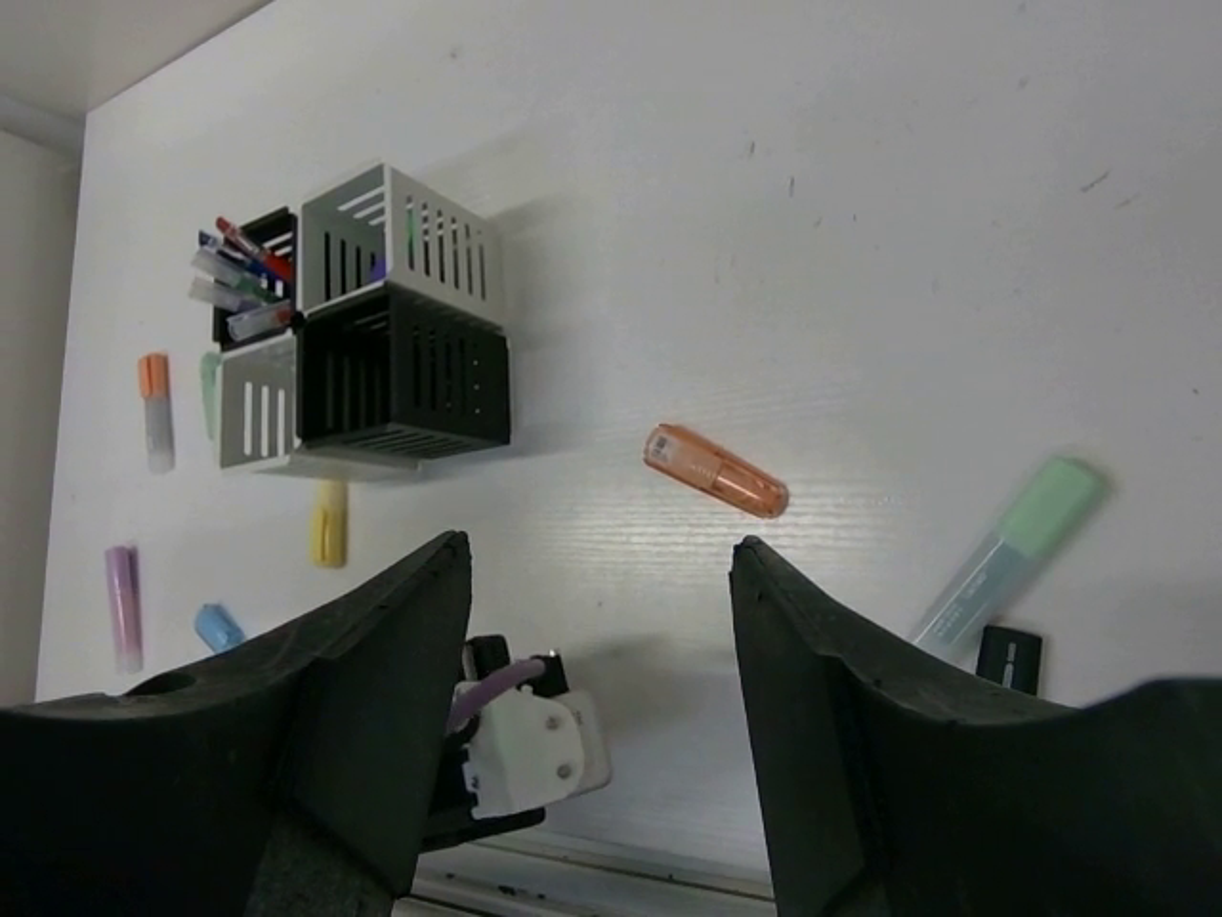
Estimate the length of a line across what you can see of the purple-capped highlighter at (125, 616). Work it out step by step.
True size ≈ 11.8 cm
Endpoints: (120, 546), (129, 672)
Size in the image = √((129 − 120)² + (672 − 546)²) = 126 px
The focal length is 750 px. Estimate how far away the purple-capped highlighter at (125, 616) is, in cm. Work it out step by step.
Depth = focal length × true size ÷ size in the image = 750 × 11.8 ÷ 126 = 70.2 cm
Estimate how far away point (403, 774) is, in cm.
10.7
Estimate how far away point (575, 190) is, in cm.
50.0
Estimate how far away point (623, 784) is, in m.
0.432
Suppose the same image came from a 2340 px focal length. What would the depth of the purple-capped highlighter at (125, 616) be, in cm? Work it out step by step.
Depth = focal length × true size ÷ size in the image = 2340 × 11.8 ÷ 126 = 219.1 cm
